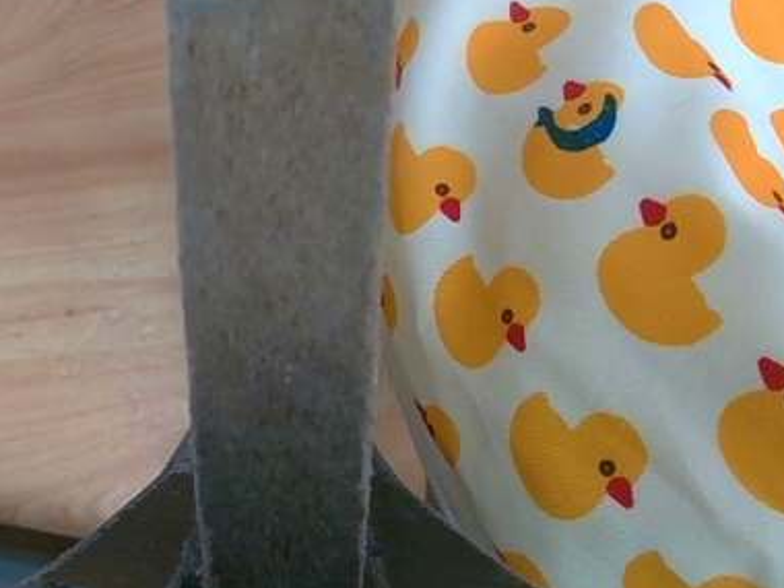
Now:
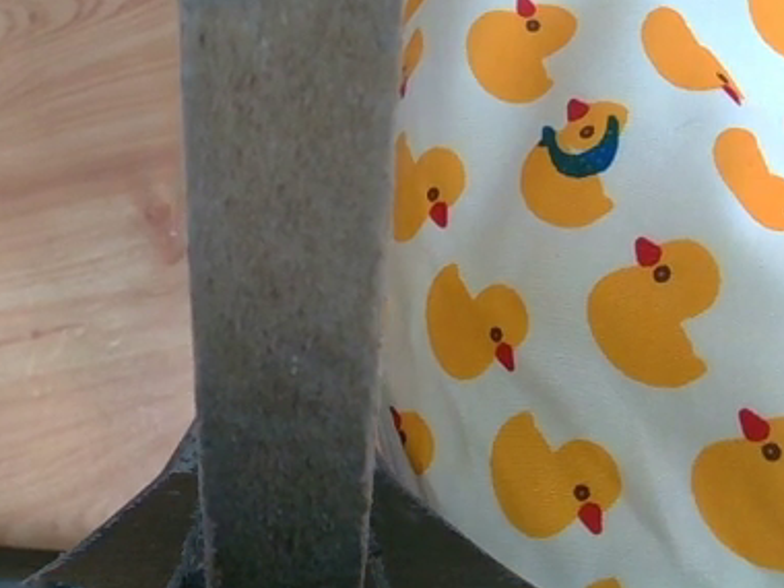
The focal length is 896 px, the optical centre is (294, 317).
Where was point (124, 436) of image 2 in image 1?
[148, 425]
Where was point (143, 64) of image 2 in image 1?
hidden
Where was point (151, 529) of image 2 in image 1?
on the gripper
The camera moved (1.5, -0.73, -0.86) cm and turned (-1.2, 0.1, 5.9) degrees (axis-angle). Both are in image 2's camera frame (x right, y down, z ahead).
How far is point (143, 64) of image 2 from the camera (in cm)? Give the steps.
Match in image 1: hidden, so can't triangulate
Estimated depth ≈ 36.3 cm
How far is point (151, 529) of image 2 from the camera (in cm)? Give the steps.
Match in image 1: it moves with the camera, so can't triangulate
Estimated depth ≈ 9.1 cm
